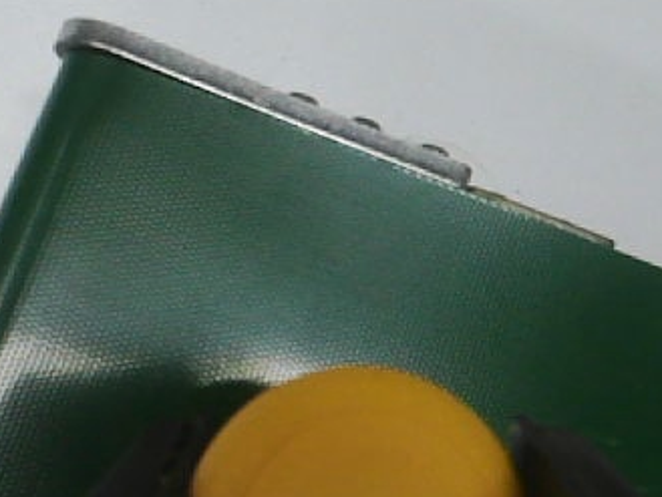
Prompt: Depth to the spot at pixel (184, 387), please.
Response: 17.4 cm

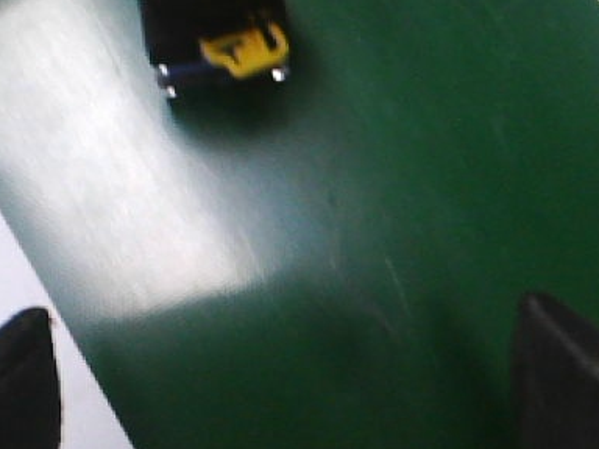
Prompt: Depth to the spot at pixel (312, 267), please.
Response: 17.9 cm

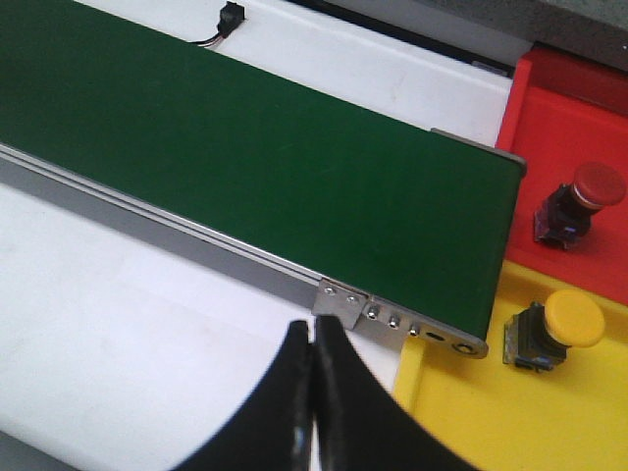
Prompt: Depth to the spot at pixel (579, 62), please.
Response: 47.3 cm

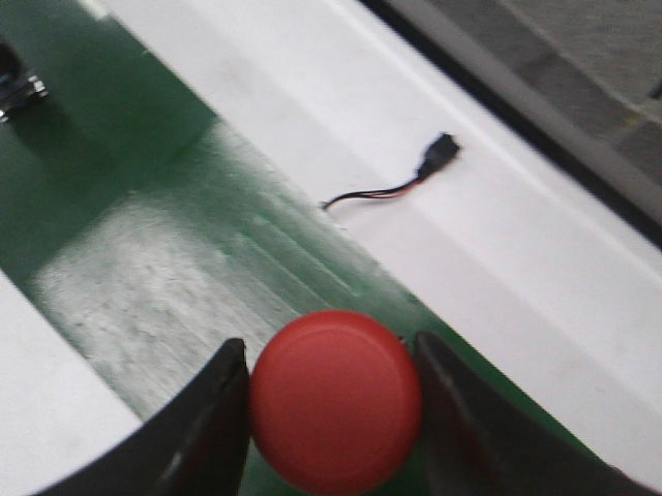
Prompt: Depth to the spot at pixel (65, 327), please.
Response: 27.1 cm

